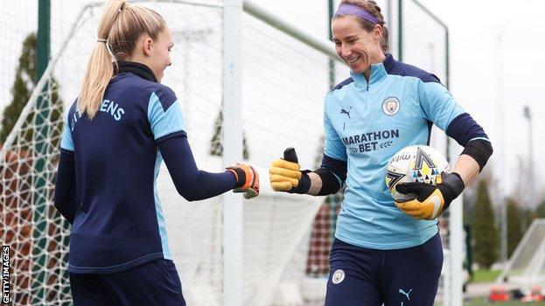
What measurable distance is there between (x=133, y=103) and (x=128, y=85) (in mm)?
100

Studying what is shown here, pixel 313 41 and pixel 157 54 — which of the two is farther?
pixel 313 41

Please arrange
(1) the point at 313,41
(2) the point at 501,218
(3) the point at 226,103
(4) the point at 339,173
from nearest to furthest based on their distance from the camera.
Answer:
(4) the point at 339,173 → (3) the point at 226,103 → (1) the point at 313,41 → (2) the point at 501,218

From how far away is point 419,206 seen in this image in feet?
10.8

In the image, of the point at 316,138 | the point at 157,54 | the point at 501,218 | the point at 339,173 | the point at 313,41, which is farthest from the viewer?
the point at 501,218

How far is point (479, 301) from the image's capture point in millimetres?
18730

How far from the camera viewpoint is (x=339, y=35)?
149 inches

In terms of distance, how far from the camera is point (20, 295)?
225 inches

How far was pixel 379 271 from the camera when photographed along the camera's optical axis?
3.65 metres

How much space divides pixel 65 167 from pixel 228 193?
1923mm

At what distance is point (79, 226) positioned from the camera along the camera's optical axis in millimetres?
3008

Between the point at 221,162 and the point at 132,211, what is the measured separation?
8.43 ft

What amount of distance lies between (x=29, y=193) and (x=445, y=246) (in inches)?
258

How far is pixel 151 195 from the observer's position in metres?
2.96

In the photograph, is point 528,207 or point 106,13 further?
point 528,207

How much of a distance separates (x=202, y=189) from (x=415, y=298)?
1223 millimetres

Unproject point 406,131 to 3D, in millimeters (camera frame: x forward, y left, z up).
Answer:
(3666, -605, 97)

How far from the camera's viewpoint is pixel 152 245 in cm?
295

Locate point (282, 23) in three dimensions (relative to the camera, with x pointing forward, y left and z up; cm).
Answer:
(600, -8, 96)

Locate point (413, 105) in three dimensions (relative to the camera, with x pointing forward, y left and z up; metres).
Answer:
(3.68, -0.64, 0.22)

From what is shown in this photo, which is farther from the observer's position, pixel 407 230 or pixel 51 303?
pixel 51 303

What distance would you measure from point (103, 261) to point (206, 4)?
283 centimetres

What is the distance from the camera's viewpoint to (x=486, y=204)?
168 ft
